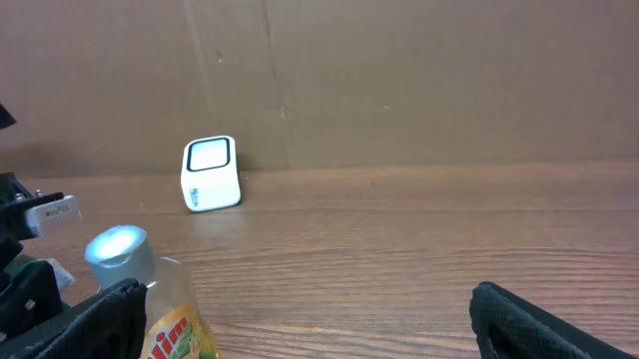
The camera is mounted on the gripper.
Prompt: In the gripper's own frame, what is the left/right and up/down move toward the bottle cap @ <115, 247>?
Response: It's 11.5 cm to the left and 4.1 cm down in the gripper's frame.

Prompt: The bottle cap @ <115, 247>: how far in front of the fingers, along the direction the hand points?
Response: Around 7.8 cm to go.

